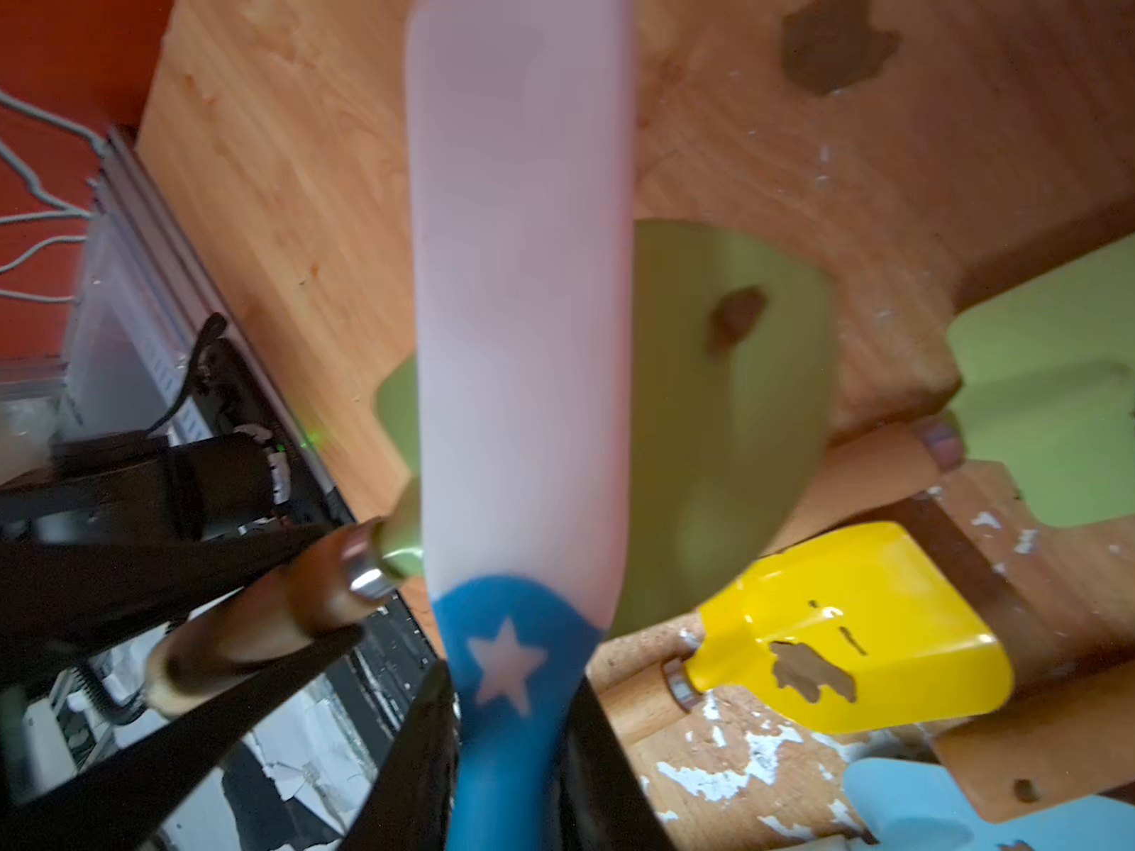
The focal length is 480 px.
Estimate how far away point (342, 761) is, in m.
0.38
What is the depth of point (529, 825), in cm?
6.2
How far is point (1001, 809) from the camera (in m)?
0.14
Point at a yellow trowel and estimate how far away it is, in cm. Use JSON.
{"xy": [843, 627], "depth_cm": 18.2}
